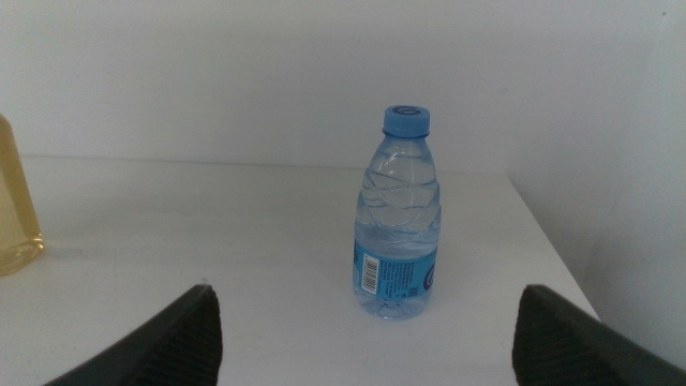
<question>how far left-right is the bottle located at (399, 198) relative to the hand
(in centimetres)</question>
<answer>Right: 3.4 cm.</answer>
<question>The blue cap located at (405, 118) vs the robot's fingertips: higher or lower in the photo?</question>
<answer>Higher.</answer>
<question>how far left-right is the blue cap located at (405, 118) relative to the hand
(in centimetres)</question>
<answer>Right: 3.6 cm.</answer>
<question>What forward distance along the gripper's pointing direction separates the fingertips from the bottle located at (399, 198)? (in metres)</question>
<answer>Around 0.223 m.</answer>
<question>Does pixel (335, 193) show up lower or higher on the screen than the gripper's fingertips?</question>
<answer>Higher.</answer>
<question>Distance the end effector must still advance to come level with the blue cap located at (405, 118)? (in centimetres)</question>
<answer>Around 22.4 cm.</answer>
